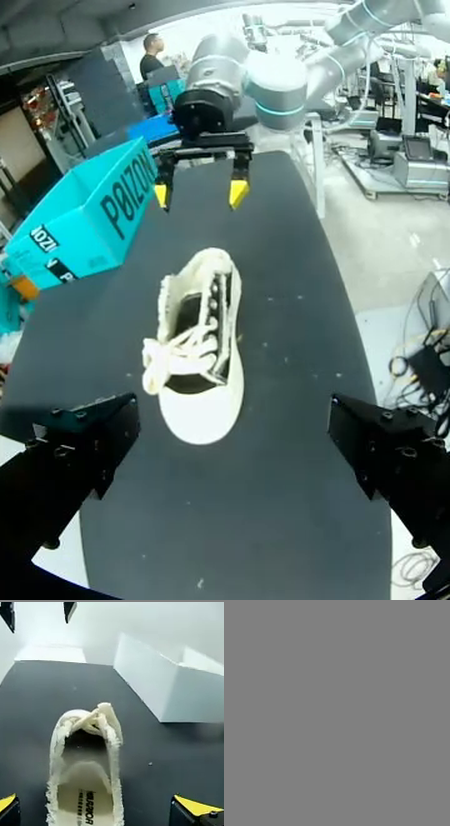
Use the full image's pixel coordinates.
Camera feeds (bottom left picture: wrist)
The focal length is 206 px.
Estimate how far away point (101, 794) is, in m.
0.221
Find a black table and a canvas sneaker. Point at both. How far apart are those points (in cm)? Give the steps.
Black table: pixel (193, 760), depth ≈ 35.9 cm
Canvas sneaker: pixel (84, 780), depth ≈ 22.6 cm
Difference across the image ≈ 19.8 cm
Depth difference = 35.9 − 22.6 = 13.3 cm
Distance = √(difference across the image² + depth difference²) = √(19.8² + 13.3²) = 23.9 cm
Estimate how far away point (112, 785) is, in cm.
20.0
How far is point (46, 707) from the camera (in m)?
0.441
